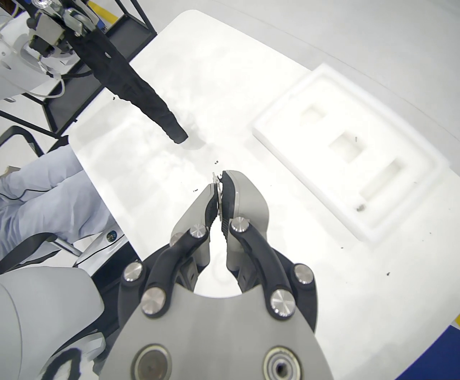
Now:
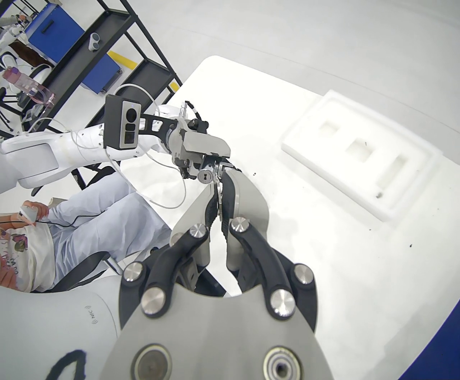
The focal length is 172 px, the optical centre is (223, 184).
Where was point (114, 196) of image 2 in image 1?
[65, 171]
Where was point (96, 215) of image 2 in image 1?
[45, 190]
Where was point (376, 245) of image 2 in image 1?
[347, 268]
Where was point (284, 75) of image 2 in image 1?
[283, 51]
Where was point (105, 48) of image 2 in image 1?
out of view
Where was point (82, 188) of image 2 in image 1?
[40, 156]
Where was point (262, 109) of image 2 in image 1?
[238, 82]
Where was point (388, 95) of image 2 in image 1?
[393, 89]
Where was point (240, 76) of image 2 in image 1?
[219, 37]
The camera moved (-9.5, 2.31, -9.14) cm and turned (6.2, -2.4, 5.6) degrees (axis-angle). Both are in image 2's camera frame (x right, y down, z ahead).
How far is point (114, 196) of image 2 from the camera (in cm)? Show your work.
In image 1: (65, 171)
Lens distortion: too large to triangulate
Estimated depth ≈ 75.2 cm
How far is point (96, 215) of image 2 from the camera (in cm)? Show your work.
In image 1: (45, 190)
Lens distortion: too large to triangulate
Estimated depth ≈ 74.9 cm
